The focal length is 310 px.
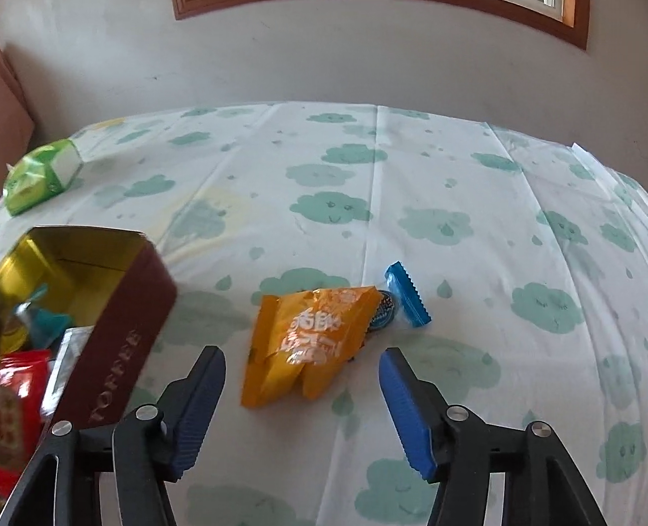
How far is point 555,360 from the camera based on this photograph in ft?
0.557

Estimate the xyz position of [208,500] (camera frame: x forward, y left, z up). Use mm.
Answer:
(116, 57, -124)

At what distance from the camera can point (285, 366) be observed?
0.497 ft

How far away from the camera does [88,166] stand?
0.356 meters

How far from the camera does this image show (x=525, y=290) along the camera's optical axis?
21.3cm

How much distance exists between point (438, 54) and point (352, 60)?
1.003 ft

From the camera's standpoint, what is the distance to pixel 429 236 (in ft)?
0.822

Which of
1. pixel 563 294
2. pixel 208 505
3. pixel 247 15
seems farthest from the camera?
pixel 247 15

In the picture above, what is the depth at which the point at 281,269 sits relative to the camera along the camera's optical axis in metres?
0.223

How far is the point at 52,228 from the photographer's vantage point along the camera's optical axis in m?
0.184

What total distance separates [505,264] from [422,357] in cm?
12.3

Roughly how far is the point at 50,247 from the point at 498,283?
400 millimetres

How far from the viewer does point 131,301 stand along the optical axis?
0.505 feet

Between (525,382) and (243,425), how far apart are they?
0.591 feet

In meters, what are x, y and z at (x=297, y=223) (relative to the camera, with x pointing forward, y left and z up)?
(0.257, 0.022, 0.033)

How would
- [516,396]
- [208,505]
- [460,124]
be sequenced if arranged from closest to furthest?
[208,505] < [516,396] < [460,124]

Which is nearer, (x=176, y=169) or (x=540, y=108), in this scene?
(x=176, y=169)

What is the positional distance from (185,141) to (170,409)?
40.7cm

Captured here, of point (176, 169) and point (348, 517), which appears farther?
point (176, 169)

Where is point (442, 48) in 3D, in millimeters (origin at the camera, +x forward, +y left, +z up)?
(805, -418, 730)

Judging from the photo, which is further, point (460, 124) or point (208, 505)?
point (460, 124)

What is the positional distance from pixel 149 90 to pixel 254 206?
129.3cm

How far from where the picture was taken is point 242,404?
0.505ft
